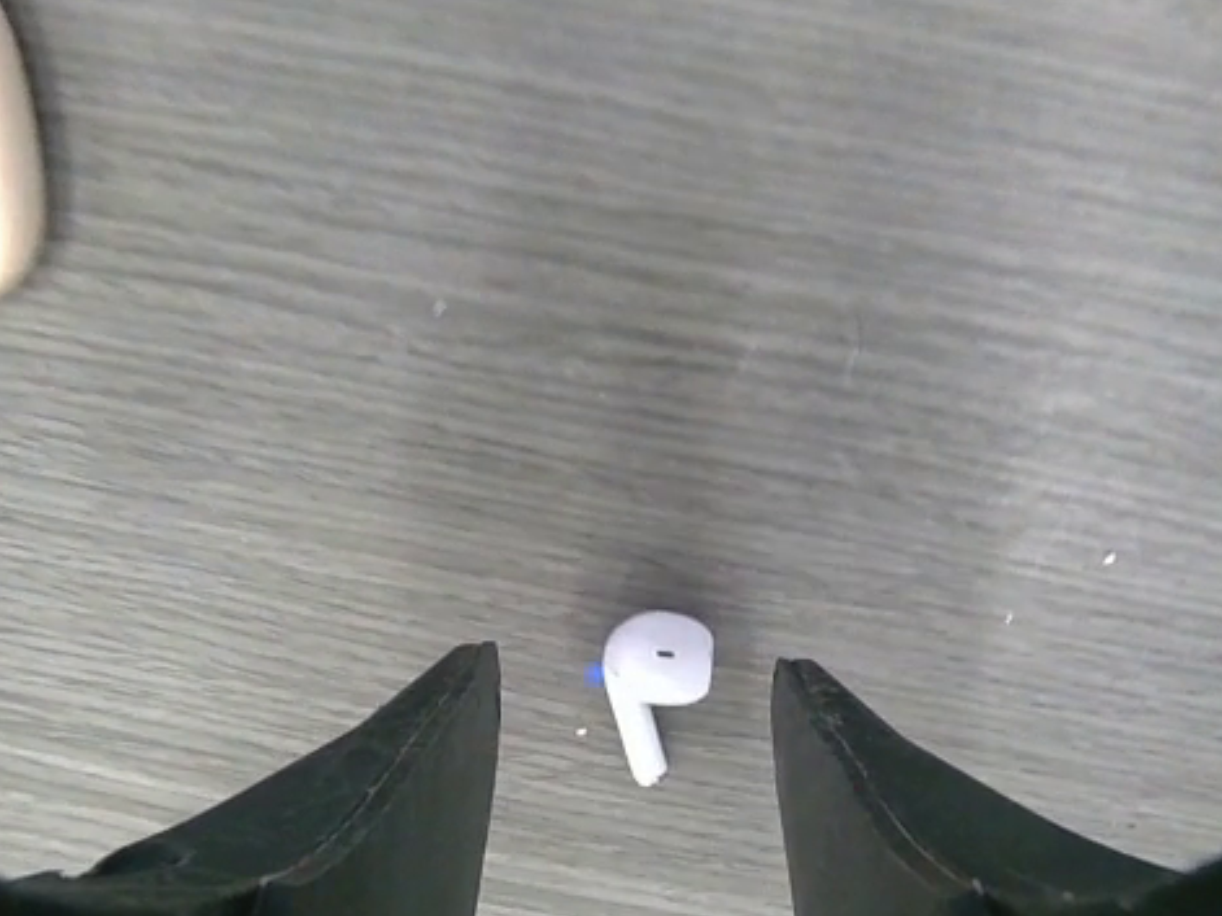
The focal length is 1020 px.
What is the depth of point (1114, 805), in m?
0.174
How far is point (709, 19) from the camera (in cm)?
15.0
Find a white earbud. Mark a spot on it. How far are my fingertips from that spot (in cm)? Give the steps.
Where the fingertips would meet: at (630, 684), depth ≈ 14.9 cm
White earbud: at (660, 652), depth ≈ 15.9 cm
Forward = object depth − fingertip depth = 15.9 − 14.9 = 1.0 cm
Right of the fingertips ≈ 0.4 cm
Down from the fingertips ≈ -0.4 cm
Straight-line distance = √(forward² + right² + down²) = √(1.0² + 0.4² + (-0.4)²) = 1.1 cm
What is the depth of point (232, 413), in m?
0.169
